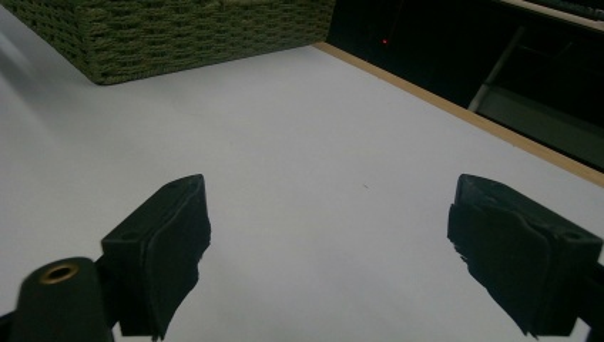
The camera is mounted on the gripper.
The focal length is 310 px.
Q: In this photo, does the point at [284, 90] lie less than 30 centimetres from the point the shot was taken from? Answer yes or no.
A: no
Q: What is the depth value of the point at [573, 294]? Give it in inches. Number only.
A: 2.5
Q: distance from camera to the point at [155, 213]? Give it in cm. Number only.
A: 7.3
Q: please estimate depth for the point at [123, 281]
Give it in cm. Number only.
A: 6.3
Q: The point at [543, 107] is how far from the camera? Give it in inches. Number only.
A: 55.9
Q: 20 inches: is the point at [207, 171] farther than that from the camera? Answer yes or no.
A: no
